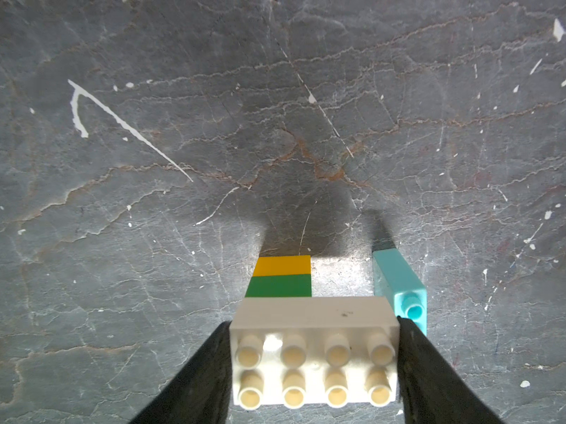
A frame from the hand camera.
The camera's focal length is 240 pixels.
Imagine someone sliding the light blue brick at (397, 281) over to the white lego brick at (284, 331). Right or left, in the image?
left
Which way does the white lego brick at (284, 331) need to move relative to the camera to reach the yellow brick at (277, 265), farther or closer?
farther
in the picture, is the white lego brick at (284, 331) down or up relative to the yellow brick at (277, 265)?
down
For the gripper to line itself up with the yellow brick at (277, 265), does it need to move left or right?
left
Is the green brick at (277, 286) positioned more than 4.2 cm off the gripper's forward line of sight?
No.
